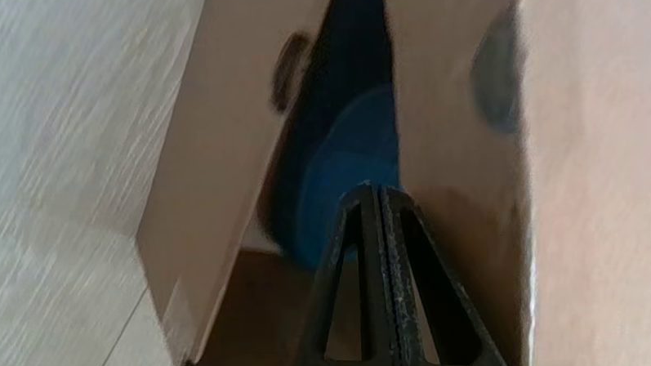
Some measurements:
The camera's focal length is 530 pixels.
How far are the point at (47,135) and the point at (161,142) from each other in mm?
60 millimeters
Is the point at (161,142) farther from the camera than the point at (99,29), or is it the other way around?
the point at (161,142)
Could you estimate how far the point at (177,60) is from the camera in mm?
300 millimeters
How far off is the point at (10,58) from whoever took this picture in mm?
264 millimeters
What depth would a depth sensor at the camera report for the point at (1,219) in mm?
295 millimeters
